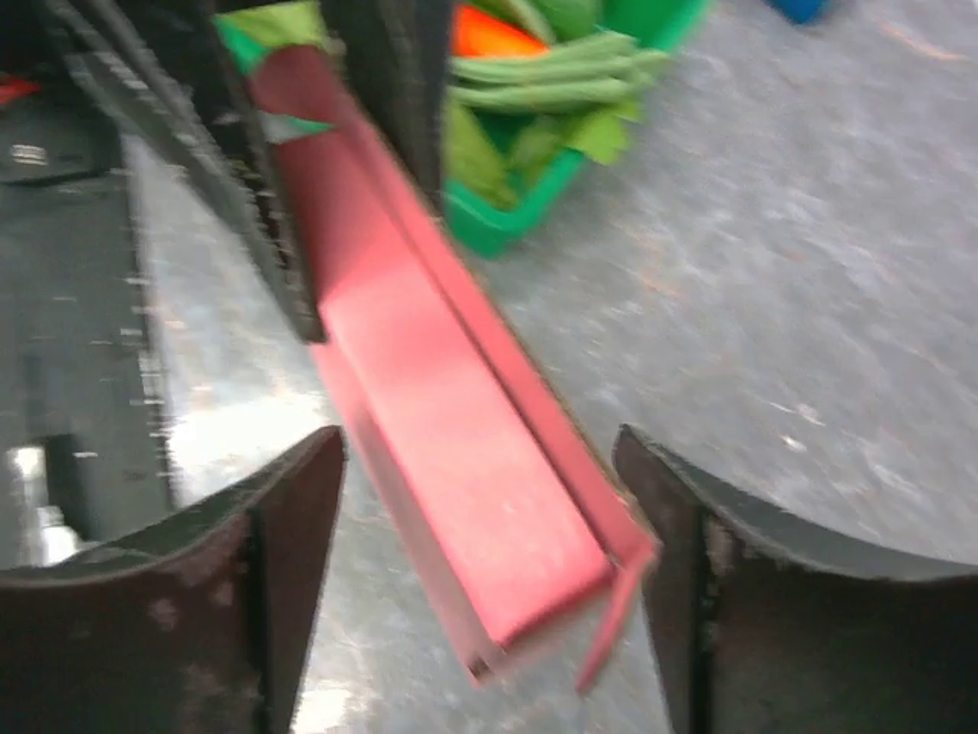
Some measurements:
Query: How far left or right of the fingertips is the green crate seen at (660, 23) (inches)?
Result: right: 5.0 in
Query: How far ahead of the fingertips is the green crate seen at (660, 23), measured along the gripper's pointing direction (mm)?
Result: 363 mm
